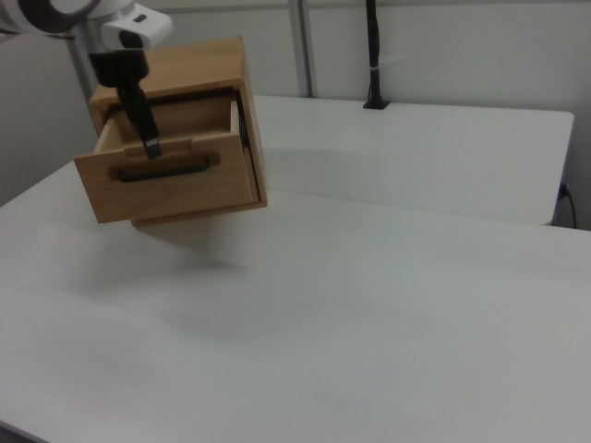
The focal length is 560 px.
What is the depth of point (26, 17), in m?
0.63
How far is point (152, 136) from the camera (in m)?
0.81
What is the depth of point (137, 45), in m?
0.73
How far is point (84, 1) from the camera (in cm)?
66.0
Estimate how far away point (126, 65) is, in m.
0.77
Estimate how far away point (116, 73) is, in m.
0.77
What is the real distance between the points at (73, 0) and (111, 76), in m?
0.14
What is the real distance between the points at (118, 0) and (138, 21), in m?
0.03
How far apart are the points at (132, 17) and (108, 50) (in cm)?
5.3
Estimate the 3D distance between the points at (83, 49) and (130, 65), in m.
0.06
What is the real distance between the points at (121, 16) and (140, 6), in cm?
4.3
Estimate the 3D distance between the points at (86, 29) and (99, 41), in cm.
2.0
